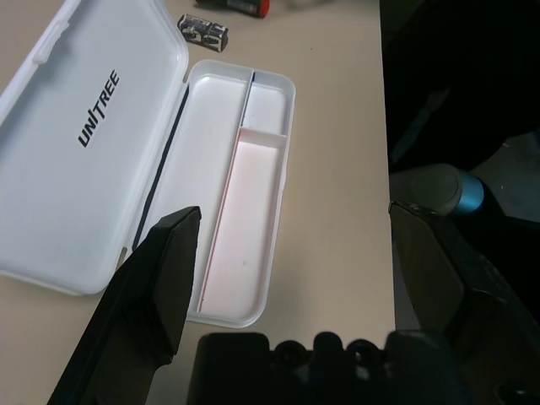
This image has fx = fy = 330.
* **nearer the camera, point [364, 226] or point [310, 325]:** point [310, 325]
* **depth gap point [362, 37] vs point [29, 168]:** 20.5 centimetres
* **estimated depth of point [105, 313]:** 7.3 centimetres
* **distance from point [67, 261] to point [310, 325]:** 14.4 centimetres
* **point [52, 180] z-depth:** 16.3 centimetres
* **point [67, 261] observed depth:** 17.2 centimetres
